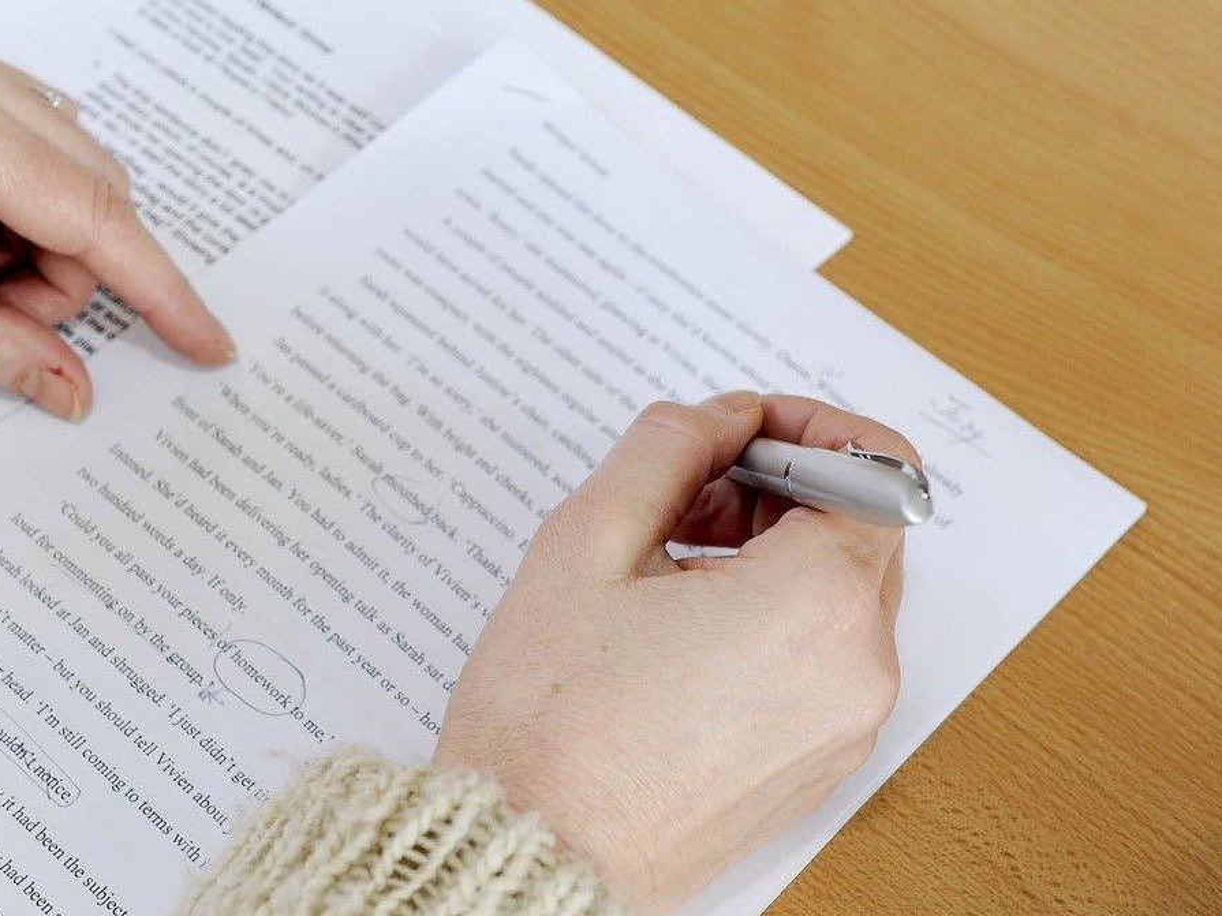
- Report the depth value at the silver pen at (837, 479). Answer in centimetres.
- 45.5 centimetres
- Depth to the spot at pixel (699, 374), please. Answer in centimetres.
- 55.7 centimetres
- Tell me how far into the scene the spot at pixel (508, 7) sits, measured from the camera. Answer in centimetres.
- 63.7 centimetres
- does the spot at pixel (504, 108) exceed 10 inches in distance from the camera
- Yes
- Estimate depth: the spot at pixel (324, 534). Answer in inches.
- 20.7 inches
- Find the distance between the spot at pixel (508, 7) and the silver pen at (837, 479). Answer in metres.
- 0.259 metres
